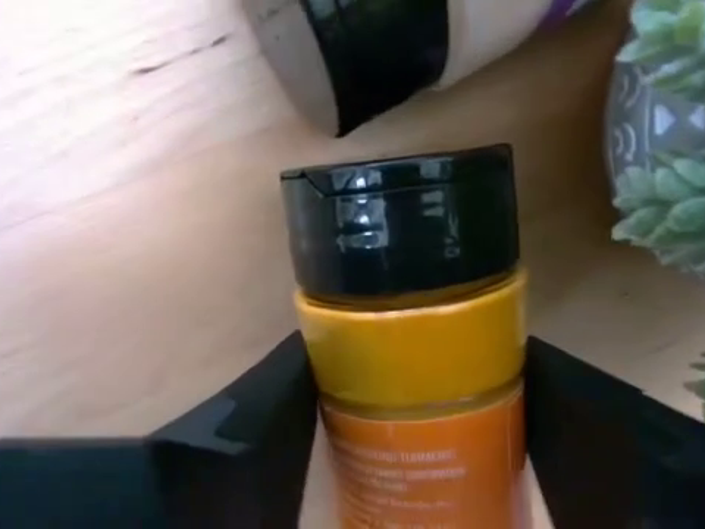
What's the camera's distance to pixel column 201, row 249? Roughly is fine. 11 centimeters
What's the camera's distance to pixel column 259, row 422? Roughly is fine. 6 centimeters
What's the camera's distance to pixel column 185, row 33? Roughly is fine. 10 centimeters
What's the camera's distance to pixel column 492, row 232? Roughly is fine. 8 centimeters
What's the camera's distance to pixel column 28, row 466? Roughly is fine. 4 centimeters
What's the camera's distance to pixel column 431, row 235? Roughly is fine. 8 centimeters
